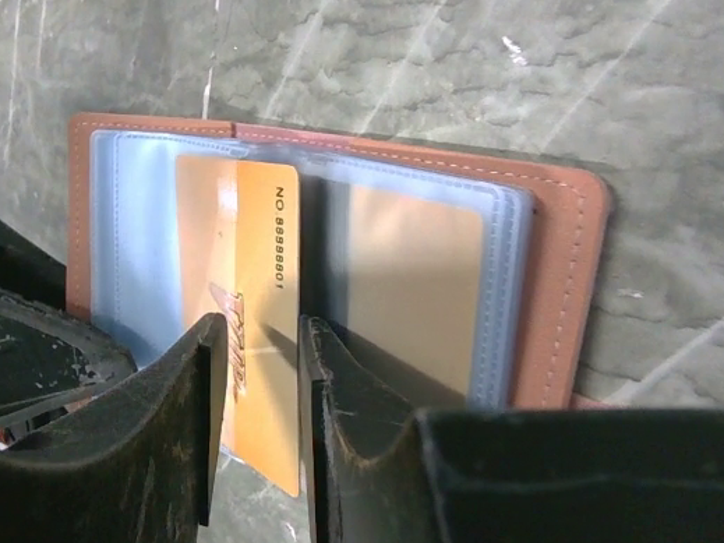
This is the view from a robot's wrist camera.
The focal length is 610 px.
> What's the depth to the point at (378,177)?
Approximately 131 mm.
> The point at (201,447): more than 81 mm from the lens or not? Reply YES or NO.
YES
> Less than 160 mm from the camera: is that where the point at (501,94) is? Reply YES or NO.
YES
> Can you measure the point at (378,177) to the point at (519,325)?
About 42 mm, straight-line.
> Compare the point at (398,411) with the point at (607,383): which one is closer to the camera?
Should be the point at (398,411).
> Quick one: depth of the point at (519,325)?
Maybe 119 mm.
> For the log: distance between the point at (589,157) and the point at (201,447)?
They're about 88 mm apart.
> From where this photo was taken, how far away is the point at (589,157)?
108 mm.
